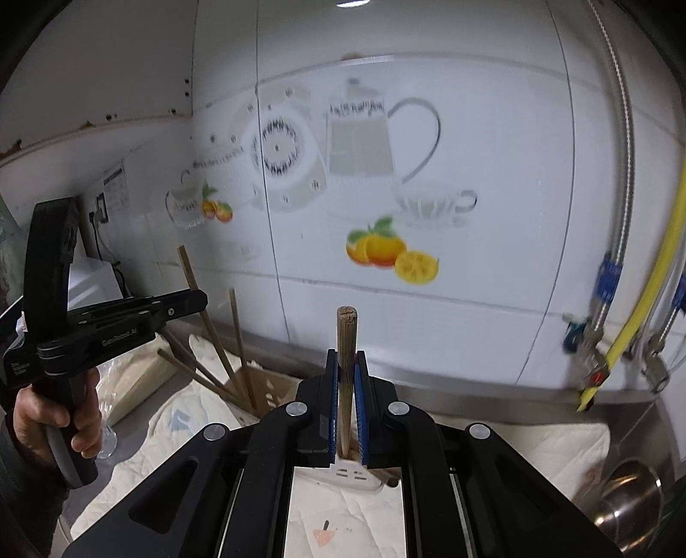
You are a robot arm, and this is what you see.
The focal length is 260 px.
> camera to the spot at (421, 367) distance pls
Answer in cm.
32.2
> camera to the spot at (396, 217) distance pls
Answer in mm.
248
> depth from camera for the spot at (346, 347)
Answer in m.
0.114
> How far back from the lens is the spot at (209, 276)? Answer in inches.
15.8
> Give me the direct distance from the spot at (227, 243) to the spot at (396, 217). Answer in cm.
24.2
